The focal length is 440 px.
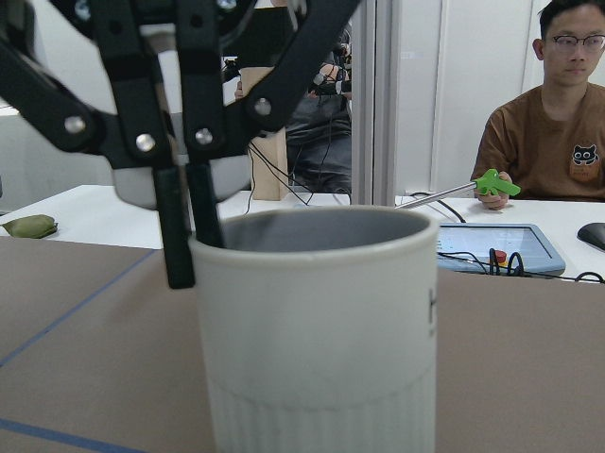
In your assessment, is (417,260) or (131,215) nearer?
(417,260)

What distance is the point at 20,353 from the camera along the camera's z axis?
52.5 cm

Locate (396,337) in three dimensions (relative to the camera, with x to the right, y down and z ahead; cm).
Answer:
(3.0, 3.7, 14.2)

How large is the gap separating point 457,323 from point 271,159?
894 mm

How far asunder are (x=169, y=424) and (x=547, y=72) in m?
1.42

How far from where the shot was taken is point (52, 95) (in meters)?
0.14

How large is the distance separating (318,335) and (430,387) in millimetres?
55

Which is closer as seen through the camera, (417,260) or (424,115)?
(417,260)

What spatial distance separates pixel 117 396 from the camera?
17.70 inches

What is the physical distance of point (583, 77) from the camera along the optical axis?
4.218ft

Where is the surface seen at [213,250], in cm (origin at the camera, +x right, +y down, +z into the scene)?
(-2.9, 0.8, 14.0)

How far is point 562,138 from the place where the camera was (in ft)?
4.46

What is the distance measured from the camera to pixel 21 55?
136 mm

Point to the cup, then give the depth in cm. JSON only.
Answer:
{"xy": [322, 331], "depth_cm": 13.4}

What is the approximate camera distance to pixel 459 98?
7.667 ft

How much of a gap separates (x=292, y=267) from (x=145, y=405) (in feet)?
1.25

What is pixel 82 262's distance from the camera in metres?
0.76

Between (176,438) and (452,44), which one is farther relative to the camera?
(452,44)
